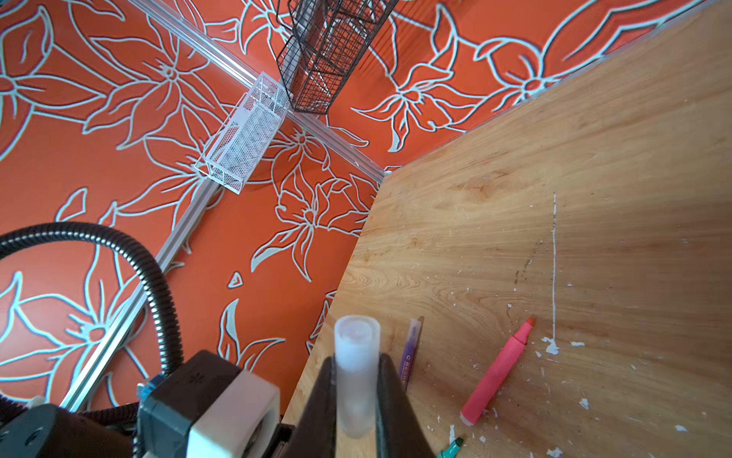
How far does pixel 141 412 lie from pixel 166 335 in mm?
35

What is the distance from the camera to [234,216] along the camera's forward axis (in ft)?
2.279

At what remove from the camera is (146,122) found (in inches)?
25.00

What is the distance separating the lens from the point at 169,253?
0.607 metres

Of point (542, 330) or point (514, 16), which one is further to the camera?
point (514, 16)

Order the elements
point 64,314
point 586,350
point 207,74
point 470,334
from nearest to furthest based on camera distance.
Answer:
point 586,350 < point 470,334 < point 64,314 < point 207,74

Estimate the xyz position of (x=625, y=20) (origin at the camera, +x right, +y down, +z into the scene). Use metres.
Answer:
(0.347, -0.244, 0.332)

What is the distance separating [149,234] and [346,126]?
0.571 metres

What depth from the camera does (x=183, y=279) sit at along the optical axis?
0.629m

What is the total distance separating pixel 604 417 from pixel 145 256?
0.327 metres

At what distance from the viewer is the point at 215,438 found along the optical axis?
9.5 cm

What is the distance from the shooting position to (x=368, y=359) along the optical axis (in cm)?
8.1

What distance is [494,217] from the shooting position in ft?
1.237

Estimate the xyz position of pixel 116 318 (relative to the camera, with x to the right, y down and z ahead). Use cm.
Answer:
(-52.6, 19.8, 56.0)

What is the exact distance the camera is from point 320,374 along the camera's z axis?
0.268 ft

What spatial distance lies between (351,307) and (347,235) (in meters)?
0.264

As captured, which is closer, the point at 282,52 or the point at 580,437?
the point at 580,437

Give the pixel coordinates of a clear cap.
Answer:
[357,348]
